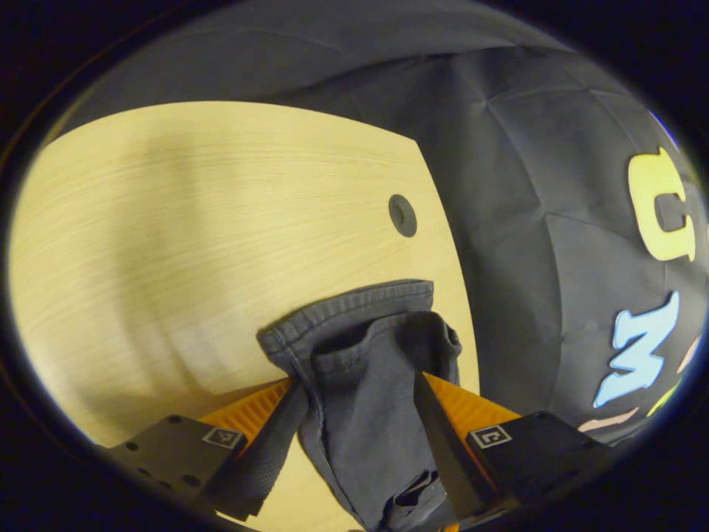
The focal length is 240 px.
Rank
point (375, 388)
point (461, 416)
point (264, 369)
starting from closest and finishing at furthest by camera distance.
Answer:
point (461, 416)
point (264, 369)
point (375, 388)

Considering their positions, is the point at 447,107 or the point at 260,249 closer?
the point at 260,249

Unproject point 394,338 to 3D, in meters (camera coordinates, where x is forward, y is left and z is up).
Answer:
(0.221, -0.039, -0.080)

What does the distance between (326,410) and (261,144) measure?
0.264 m

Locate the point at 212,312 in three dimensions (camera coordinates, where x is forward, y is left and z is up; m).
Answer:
(0.127, 0.089, -0.032)

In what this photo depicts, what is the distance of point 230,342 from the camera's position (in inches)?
5.12

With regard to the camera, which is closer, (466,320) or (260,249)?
(260,249)

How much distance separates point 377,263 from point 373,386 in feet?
0.470

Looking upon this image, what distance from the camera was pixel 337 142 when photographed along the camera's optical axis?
0.832 ft

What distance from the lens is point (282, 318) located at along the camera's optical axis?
16.1cm

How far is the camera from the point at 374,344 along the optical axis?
20.0 cm

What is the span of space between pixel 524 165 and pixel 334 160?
531mm

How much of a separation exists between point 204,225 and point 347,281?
0.439 feet

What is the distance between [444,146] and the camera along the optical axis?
572 mm

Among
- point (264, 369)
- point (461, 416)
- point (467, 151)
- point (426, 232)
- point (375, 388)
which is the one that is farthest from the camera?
point (467, 151)

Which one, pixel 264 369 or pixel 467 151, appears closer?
pixel 264 369

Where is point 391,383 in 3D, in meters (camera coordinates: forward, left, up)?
(0.198, -0.035, -0.128)

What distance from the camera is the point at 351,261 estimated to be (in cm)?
22.7

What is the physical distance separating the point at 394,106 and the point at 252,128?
72.1 centimetres

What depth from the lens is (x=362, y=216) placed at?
0.254 m

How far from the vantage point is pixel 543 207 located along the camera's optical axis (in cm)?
43.3

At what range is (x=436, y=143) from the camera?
1.917ft

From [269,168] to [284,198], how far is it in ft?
0.117
